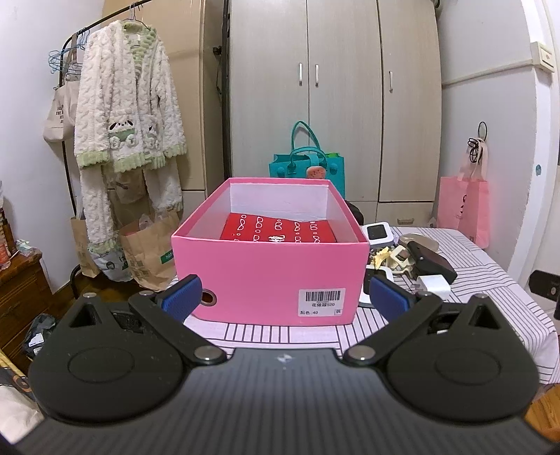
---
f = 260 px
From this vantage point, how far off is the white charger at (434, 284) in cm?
32.7

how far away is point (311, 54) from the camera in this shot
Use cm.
102.9

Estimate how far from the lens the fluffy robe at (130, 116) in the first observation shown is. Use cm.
85.1

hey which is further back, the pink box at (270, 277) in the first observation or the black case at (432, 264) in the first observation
black case

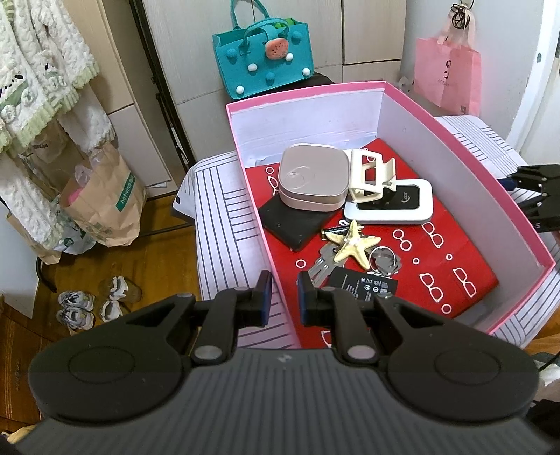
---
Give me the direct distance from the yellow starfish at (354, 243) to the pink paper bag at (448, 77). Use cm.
93.2

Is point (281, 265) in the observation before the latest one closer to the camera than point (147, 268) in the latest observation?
Yes.

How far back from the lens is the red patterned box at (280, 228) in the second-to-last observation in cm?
48.8

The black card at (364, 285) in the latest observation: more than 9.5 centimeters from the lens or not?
Yes.

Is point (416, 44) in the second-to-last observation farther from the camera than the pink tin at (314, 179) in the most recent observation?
Yes.

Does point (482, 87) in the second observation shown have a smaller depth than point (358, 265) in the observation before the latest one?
No.

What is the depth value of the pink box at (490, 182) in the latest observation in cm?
19.6

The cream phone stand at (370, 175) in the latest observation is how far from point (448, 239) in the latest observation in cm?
11.2

